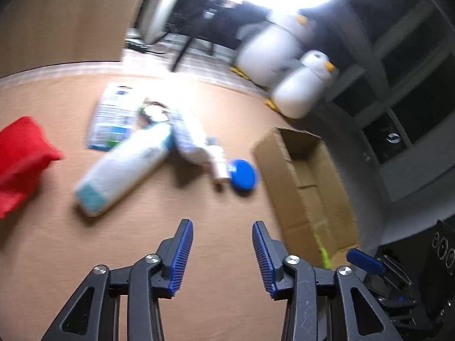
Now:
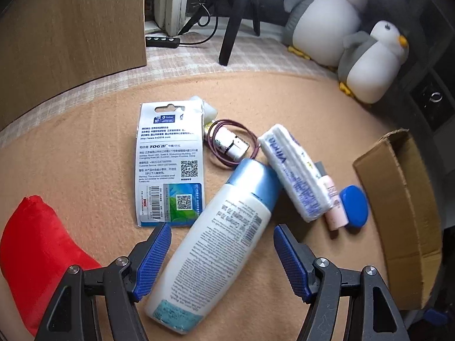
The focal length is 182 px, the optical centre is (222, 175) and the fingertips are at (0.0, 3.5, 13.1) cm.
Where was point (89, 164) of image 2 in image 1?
[67, 111]
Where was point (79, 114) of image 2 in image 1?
[69, 81]
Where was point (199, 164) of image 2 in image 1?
[133, 119]
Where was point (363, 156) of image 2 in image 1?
[260, 143]
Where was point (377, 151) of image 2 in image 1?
[267, 137]
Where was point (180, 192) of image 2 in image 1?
[118, 131]
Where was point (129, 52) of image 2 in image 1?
[113, 49]
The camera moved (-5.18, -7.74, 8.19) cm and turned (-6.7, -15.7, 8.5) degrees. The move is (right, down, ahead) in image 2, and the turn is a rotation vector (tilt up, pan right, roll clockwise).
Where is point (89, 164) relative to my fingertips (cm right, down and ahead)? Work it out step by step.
In image 1: (67, 111)
Lens distortion: too large to triangulate
Depth ≈ 14.6 cm
Right of the camera ≈ -13.3 cm
Down from the camera ≈ -1.1 cm
From the fingertips = (right, down, depth) - fingertips = (-13.3, -1.1, 14.6) - (0.0, 3.5, 13.1) = (-13.3, -4.6, 1.5) cm
Between the fingers? no
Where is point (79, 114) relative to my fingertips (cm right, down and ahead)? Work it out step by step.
In image 1: (69, 81)
Lens distortion: too large to triangulate
Depth ≈ 16.6 cm
Right of the camera ≈ -18.0 cm
Down from the camera ≈ -7.7 cm
From the fingertips = (right, down, depth) - fingertips = (-18.0, -7.7, 16.6) - (0.0, 3.5, 13.1) = (-18.0, -11.2, 3.5) cm
Between the fingers? no
